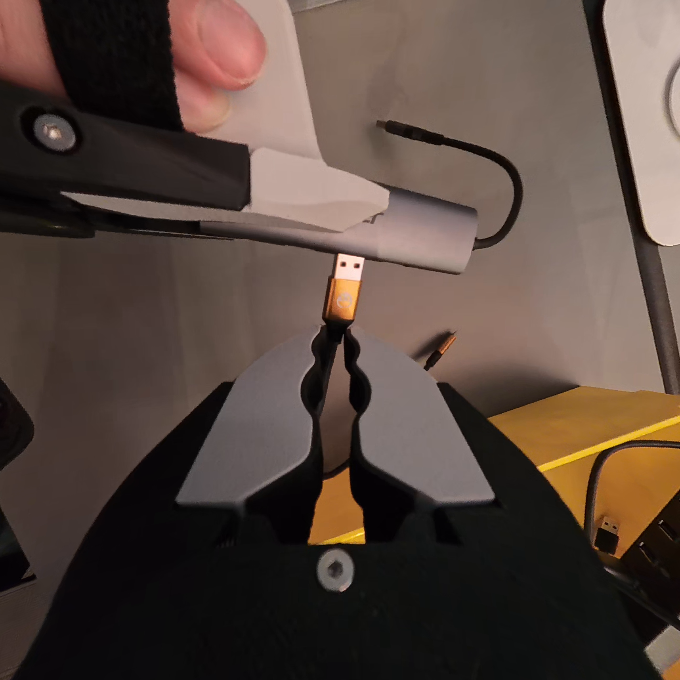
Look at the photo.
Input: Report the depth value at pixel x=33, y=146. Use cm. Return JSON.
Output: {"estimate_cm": 5.9}
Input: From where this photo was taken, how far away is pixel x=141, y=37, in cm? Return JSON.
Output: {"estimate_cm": 6.3}
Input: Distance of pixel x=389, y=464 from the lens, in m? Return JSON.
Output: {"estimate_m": 0.071}
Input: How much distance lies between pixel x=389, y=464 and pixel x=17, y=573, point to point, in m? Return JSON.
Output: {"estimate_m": 0.564}
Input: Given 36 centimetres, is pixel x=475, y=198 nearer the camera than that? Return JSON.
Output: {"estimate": true}
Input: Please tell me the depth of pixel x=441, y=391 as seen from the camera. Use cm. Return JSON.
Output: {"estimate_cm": 9.2}
